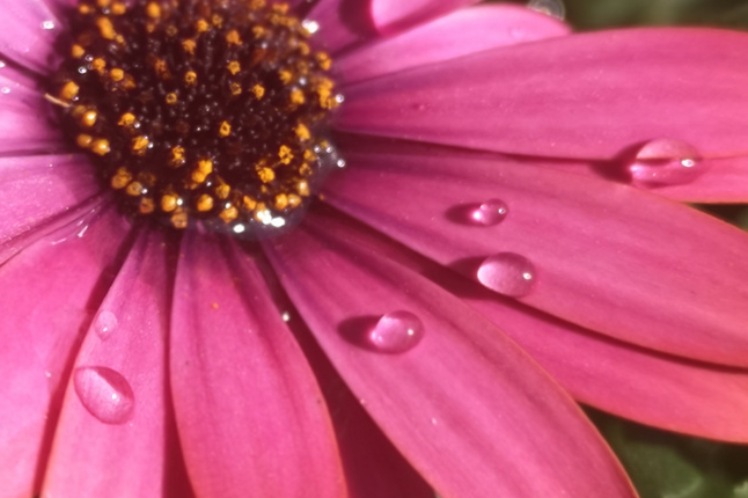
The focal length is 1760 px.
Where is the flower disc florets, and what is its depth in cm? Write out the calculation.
Pixel: (198, 101)
Opposite edges: (71, 23), (321, 176)
Apparent size = sqrt((321 - 71)^2 + (176 - 23)^2) = 293 px
Real size: about 1.6 cm
Depth = focal length * real size / apparent size = 1760 * 1.6 / 293 = 9.6 cm
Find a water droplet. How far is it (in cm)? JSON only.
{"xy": [665, 163], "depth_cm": 8.0}
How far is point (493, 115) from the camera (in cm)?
8.6
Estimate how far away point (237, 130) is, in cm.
9.5
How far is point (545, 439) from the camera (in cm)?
7.4
